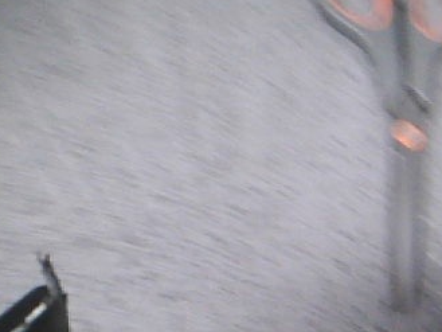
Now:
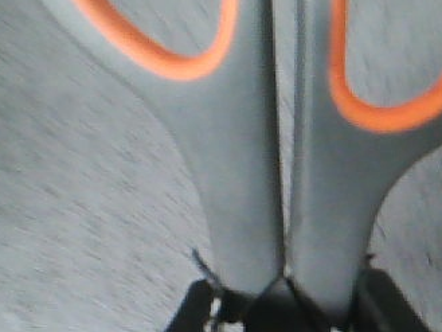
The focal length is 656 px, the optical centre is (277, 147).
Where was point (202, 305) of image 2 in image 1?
on the gripper
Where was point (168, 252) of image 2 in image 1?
[202, 83]
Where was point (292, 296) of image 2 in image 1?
moved
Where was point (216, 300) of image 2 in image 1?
on the gripper
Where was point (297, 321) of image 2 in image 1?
moved
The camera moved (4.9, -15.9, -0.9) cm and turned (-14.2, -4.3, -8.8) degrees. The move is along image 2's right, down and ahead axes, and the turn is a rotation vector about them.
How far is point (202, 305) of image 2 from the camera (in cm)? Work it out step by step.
Same point in image 1: it moves with the camera, so can't triangulate
Depth ≈ 10.2 cm
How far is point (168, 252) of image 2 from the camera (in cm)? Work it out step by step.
Same point in image 1: (202, 83)
Lens distortion: small
Corrected for the turn = (202, 83) rotated by (14.2, 4.3, 8.8) degrees = (273, -95)
Shift in y = -95 - 252 = -347 px
Pixels from centre = -95 - 147 = -242 px
Depth = (focal length × move down - pixels from centre × move ahead) / shift = (656 × (-15.9) - (-242) × (-0.9)) / (-347) = (-10430.4 - 217.8) / (-347) = -10648.2 / (-347) = 30.7 cm
